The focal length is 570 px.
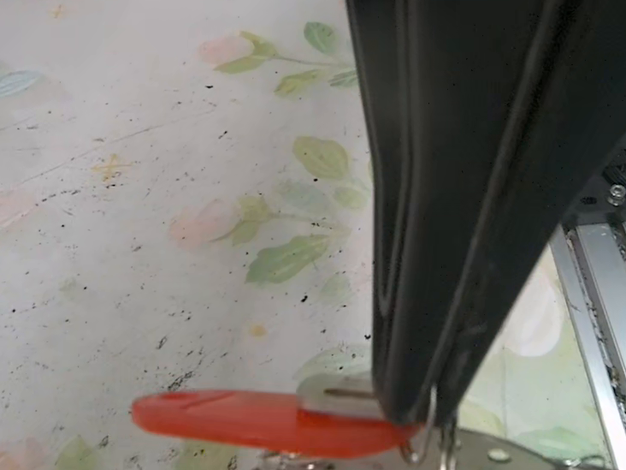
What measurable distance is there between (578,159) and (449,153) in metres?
0.015

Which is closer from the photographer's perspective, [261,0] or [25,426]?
[25,426]

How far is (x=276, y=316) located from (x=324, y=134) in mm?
145

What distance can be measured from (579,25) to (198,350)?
29.3cm

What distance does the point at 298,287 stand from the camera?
1.112 ft

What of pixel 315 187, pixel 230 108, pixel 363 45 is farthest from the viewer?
pixel 230 108

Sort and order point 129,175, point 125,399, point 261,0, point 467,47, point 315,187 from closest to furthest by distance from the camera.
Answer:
1. point 467,47
2. point 125,399
3. point 315,187
4. point 129,175
5. point 261,0

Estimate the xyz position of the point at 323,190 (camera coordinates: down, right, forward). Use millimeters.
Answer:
(-28, 10, 386)

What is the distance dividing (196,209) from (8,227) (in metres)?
0.113

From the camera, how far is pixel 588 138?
5.8cm

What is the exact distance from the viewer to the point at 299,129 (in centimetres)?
42.9

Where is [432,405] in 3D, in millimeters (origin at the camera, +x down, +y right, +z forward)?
(22, 17, 80)

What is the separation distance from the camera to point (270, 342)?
1.046 feet

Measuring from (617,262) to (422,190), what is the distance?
0.300m

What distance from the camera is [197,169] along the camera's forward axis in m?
0.417

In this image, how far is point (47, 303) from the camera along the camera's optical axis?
363 millimetres

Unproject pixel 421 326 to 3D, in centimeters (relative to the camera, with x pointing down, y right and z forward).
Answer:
(1.1, 1.4, 7.2)

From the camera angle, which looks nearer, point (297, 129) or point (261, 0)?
point (297, 129)

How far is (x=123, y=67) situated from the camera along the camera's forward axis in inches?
20.15

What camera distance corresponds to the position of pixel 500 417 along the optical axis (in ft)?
0.884

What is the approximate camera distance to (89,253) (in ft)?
1.255

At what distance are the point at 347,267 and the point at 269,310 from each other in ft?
0.161
